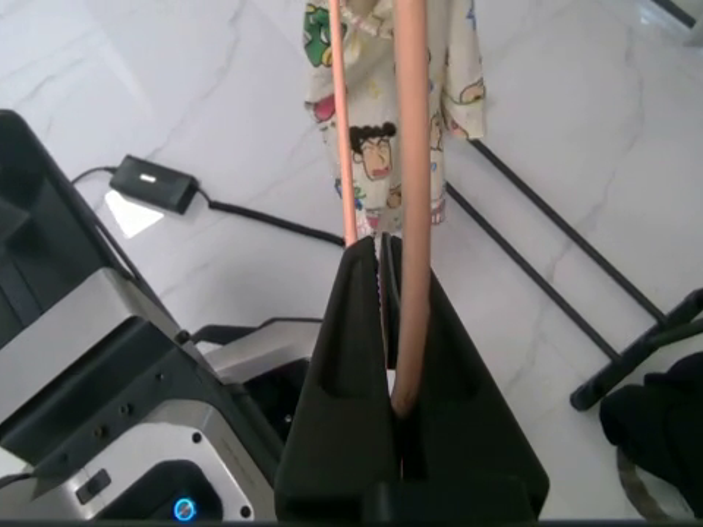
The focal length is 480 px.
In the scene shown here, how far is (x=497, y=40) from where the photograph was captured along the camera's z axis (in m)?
1.343

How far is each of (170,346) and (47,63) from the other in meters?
1.412

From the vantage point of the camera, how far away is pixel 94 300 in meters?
0.365

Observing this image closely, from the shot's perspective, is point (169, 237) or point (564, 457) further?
point (169, 237)

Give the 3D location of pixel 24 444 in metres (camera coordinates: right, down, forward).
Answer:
(-0.254, 0.141, 0.357)

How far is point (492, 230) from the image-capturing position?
3.721ft

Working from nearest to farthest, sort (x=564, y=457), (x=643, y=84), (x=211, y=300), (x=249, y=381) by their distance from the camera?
(x=249, y=381), (x=564, y=457), (x=211, y=300), (x=643, y=84)

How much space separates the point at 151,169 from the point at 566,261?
1.033 m

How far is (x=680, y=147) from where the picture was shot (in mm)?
1198

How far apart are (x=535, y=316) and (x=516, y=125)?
512mm

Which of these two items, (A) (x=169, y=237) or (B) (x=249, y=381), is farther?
(A) (x=169, y=237)

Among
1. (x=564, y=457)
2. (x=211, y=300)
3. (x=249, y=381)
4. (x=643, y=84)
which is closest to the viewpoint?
(x=249, y=381)

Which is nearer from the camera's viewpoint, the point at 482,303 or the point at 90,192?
the point at 482,303

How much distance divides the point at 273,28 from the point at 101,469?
1.344 metres

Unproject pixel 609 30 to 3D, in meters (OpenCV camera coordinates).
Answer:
(0.723, -0.655, 1.333)

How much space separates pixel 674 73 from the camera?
127.2cm

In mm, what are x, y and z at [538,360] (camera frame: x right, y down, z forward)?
(402, 210, 1031)

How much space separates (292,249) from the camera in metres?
1.138

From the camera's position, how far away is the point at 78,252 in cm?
38.4

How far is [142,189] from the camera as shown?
1170 millimetres

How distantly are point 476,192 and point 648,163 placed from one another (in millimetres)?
435

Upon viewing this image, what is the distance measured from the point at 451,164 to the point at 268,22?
2.323 feet

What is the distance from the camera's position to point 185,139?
1.255 m
